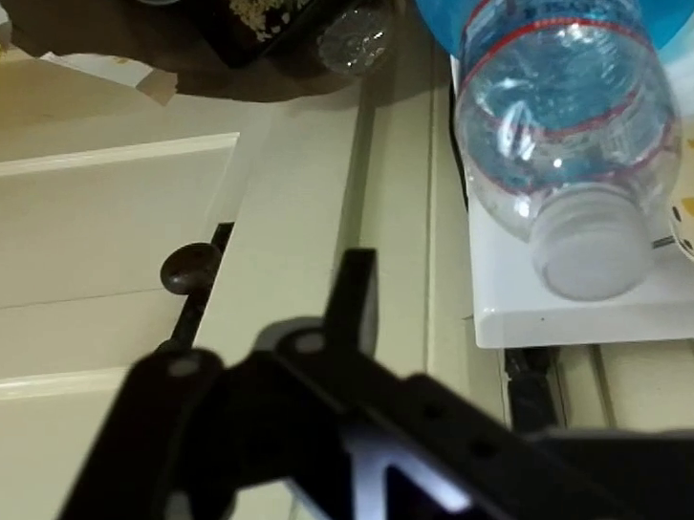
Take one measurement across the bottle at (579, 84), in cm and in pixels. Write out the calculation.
Actual size ≈ 5.6 cm
Edge pixels: (456, 122), (658, 61)
Apparent size = √((658 − 456)² + (122 − 61)²) = 211 px
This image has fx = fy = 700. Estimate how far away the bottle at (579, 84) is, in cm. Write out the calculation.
Depth = focal length × actual size ÷ apparent size = 700 × 5.6 ÷ 211 = 18.6 cm
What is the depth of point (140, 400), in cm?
9.9
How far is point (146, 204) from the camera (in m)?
0.831
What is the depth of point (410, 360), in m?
0.446
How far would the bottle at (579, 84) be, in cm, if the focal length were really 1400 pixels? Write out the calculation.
Depth = focal length × actual size ÷ apparent size = 1400 × 5.6 ÷ 211 = 37.2 cm
